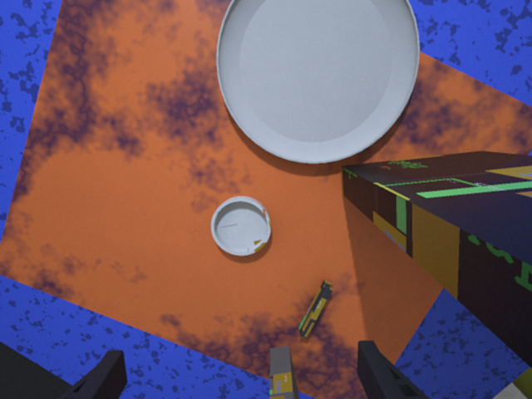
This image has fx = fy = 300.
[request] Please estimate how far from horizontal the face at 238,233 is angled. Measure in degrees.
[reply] 0
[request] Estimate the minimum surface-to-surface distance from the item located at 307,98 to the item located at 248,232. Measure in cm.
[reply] 4.2
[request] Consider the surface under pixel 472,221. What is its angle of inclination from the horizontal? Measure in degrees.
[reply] 90
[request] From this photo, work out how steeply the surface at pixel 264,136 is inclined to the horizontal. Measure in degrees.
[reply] 26
